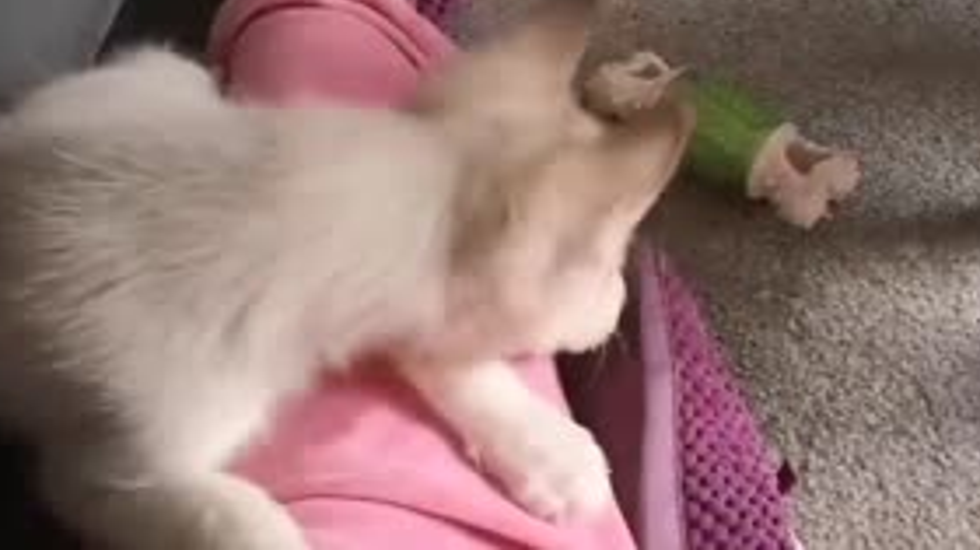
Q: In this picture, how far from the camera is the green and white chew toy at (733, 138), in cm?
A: 166.8 cm
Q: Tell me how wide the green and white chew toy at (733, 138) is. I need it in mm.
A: 47 mm
